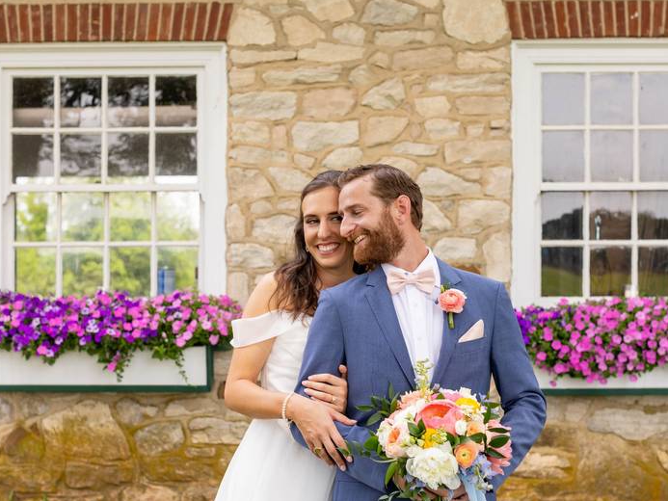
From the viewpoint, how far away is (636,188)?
4536 millimetres

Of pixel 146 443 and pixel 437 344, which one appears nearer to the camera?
pixel 437 344

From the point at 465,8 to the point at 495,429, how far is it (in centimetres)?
306

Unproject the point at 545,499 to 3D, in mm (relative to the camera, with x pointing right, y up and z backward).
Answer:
(1227, -1448, -4418)

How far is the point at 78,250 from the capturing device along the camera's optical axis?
4.82m

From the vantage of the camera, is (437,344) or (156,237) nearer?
(437,344)

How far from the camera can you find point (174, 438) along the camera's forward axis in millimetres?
4557

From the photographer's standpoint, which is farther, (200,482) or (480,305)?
(200,482)

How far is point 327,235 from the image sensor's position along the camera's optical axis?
259 cm

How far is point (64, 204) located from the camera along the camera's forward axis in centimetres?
483

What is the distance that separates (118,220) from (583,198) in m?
2.87

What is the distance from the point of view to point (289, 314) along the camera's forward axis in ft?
8.79

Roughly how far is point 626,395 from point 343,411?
107 inches

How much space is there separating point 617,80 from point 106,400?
142 inches

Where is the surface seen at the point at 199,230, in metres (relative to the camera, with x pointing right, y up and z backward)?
(-0.83, 0.12, -4.75)

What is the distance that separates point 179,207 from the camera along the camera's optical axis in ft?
15.7

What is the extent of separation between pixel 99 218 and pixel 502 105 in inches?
101

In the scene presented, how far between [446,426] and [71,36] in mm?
3608

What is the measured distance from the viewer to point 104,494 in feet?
15.0

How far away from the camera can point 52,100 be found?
15.7 ft

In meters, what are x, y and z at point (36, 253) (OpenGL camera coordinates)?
(-1.85, -0.02, -4.83)
